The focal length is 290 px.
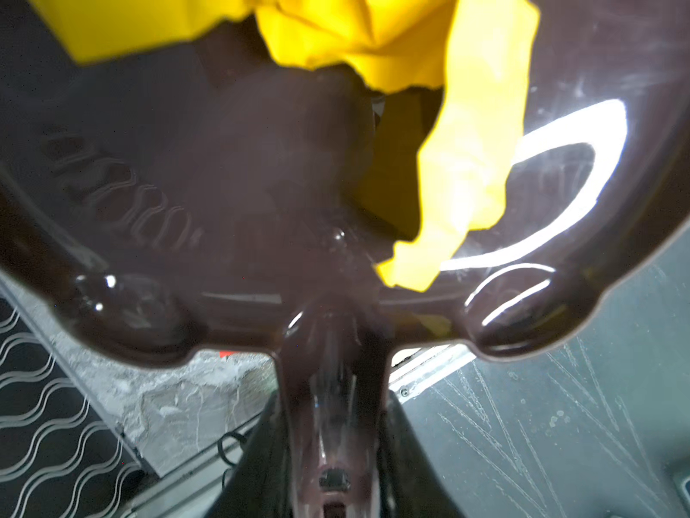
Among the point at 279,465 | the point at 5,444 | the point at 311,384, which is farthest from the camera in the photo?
the point at 5,444

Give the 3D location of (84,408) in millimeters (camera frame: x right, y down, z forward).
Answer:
(-405, 216, 449)

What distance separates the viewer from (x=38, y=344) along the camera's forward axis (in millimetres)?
434

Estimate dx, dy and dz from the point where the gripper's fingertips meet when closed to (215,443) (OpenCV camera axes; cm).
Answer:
(-18.1, 19.8, 32.2)

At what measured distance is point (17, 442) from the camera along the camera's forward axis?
0.367 m

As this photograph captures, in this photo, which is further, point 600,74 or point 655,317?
point 655,317

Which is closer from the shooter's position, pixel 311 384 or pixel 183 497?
pixel 311 384

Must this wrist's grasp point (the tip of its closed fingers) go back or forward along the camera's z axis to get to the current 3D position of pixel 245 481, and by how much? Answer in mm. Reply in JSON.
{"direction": "back", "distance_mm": 44}

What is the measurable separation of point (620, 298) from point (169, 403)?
1.982 ft

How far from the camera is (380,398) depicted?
75mm

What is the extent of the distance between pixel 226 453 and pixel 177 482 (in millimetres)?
89

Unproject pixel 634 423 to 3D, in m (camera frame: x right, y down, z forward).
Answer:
(0.377, 0.200, 0.397)

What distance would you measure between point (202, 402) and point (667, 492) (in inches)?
25.30

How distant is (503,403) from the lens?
0.395m

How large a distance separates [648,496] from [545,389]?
0.685ft

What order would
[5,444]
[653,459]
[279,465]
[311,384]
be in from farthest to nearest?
1. [653,459]
2. [5,444]
3. [311,384]
4. [279,465]

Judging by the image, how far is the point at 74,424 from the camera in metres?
0.428

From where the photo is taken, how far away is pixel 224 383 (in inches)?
15.79

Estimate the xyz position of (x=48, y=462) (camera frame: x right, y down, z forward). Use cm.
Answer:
(-39.1, 25.0, 38.3)

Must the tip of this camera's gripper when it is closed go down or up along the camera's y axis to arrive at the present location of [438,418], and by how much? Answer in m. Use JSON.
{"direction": "down", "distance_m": 0.151}

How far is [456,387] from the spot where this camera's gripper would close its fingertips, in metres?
0.349

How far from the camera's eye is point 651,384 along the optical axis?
0.386 metres

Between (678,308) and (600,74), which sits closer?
(600,74)

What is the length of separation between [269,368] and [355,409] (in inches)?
13.90

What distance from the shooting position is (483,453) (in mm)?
409

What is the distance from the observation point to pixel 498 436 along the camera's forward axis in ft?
1.325

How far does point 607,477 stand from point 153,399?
2.069 feet
